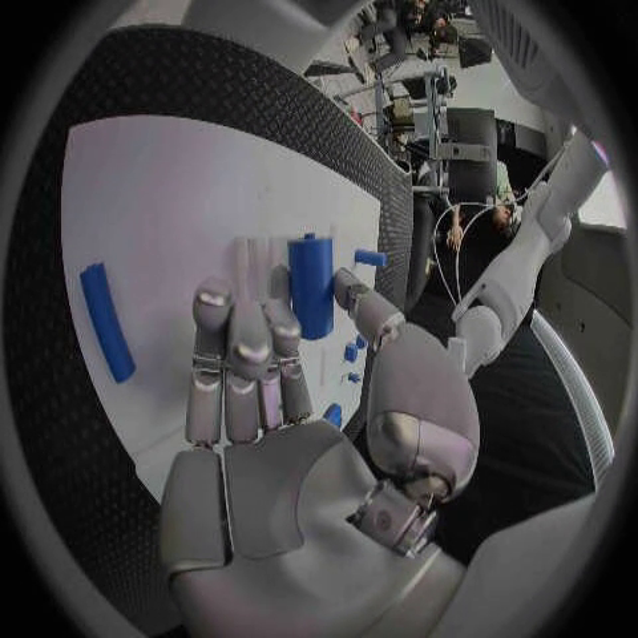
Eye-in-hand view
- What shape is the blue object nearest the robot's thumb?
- It is a cylinder.
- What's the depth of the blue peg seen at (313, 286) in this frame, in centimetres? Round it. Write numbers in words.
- Thirteen centimetres.
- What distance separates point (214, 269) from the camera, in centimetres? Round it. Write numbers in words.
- Eleven centimetres.
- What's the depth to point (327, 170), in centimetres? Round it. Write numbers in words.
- Seventeen centimetres.
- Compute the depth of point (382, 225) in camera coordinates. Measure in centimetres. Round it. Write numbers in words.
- Thirty-three centimetres.
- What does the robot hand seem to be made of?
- It seems to be made of grey metal or hard plastic.
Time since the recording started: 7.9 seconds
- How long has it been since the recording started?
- It has been 7.9 seconds since the recording started.
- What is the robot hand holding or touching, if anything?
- It appears to be gripping a thick blue object between its thumb and fingers.
